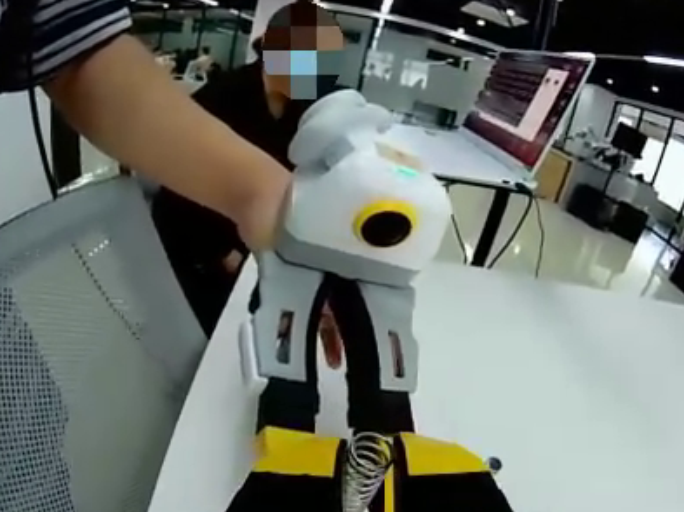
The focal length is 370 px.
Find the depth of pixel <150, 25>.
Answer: approx. 447.5 centimetres
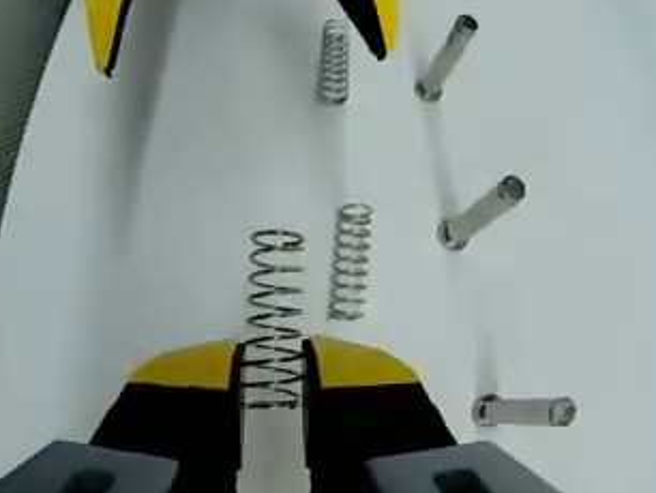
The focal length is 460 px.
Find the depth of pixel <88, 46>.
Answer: approx. 20.9 centimetres
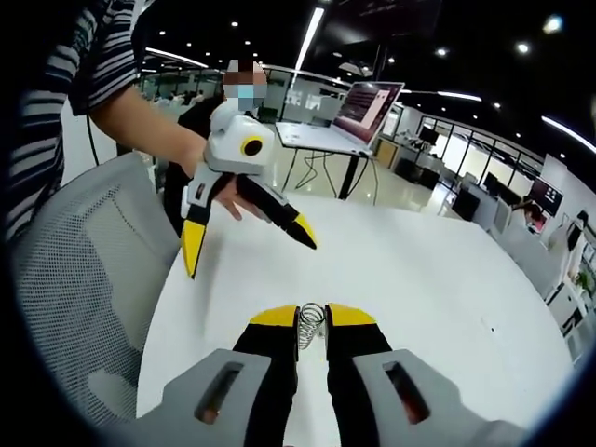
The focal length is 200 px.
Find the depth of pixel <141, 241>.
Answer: approx. 20.8 centimetres
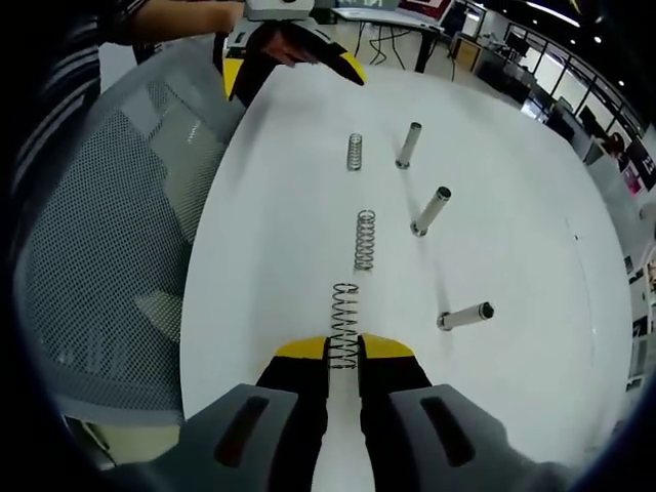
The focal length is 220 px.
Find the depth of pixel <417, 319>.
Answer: approx. 15.8 centimetres
